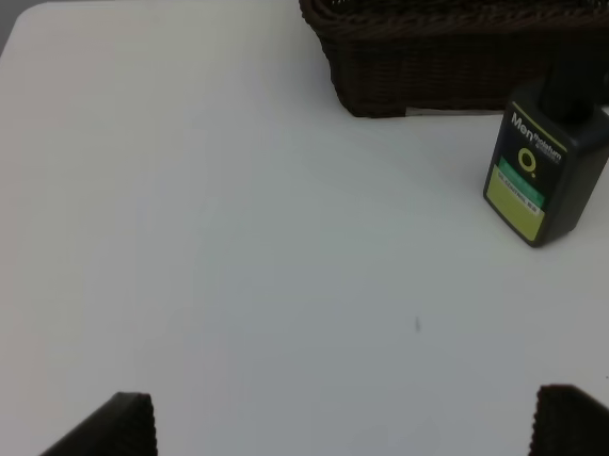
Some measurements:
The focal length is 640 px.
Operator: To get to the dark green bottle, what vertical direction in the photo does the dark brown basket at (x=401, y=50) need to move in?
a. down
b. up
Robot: a.
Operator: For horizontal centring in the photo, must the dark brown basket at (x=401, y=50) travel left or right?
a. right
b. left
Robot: b.
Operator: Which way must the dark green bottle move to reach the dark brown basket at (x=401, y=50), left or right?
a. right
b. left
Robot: b.
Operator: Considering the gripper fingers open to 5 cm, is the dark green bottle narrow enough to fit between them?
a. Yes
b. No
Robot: b.
